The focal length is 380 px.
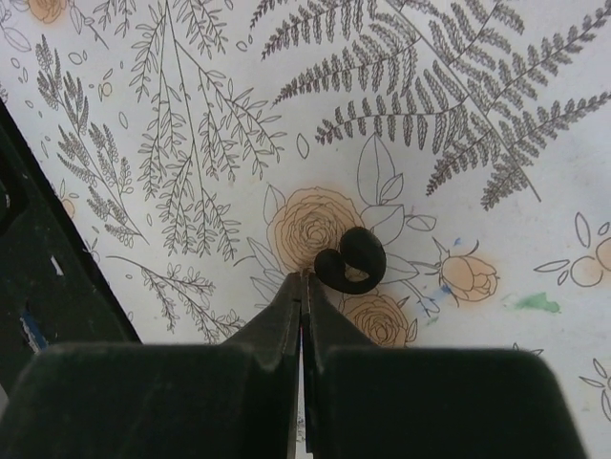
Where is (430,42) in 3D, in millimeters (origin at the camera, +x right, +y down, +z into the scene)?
(41, -63, 123)

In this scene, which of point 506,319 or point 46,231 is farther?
point 46,231

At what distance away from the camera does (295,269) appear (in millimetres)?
154

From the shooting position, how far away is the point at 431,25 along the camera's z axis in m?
0.121

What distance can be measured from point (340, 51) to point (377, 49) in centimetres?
1.3

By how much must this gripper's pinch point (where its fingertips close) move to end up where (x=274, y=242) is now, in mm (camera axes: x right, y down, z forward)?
(-12, -16, 6)

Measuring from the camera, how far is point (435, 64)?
123 millimetres

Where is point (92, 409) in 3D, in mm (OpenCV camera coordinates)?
(-18, 15, 31)

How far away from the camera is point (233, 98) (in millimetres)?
151

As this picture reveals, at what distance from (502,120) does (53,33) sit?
0.202 metres

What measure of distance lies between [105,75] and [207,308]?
4.63 inches

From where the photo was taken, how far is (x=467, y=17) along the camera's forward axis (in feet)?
0.386

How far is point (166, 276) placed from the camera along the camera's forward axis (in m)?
0.179

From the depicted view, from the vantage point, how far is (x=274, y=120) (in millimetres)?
146

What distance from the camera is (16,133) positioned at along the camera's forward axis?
202 mm

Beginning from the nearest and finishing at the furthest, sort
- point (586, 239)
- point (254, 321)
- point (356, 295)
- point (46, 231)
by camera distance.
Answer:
point (254, 321) < point (586, 239) < point (356, 295) < point (46, 231)

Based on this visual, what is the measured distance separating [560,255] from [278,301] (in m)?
0.092

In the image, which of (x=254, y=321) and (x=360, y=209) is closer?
(x=254, y=321)

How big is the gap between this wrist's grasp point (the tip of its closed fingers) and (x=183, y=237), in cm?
6.1

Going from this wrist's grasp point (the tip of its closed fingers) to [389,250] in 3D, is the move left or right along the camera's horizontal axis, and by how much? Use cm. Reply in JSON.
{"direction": "right", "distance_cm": 3.3}

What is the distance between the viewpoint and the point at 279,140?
0.147 m

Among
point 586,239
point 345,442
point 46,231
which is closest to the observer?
point 345,442

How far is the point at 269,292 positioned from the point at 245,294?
1.2cm

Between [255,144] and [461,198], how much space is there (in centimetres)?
8.1

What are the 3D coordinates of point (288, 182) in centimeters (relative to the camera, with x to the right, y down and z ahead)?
(-0.7, -2.0, 14.9)

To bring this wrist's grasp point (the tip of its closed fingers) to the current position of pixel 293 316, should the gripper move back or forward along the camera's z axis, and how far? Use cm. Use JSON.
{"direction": "back", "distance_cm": 5.0}
